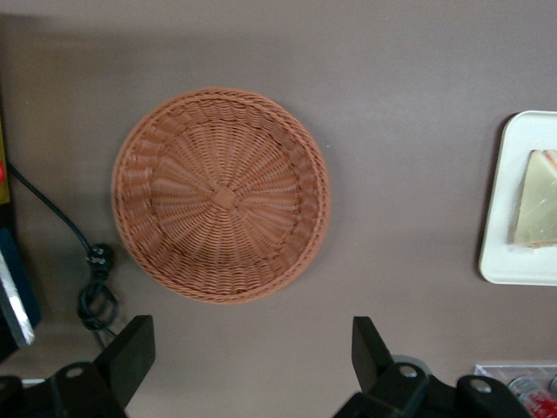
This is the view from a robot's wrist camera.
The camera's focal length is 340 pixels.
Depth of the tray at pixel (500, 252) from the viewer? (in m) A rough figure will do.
0.53

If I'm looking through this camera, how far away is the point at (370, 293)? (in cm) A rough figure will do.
54

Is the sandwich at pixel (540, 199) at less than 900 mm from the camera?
yes

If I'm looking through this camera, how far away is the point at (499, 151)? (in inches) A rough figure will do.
19

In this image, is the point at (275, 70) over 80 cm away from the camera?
no

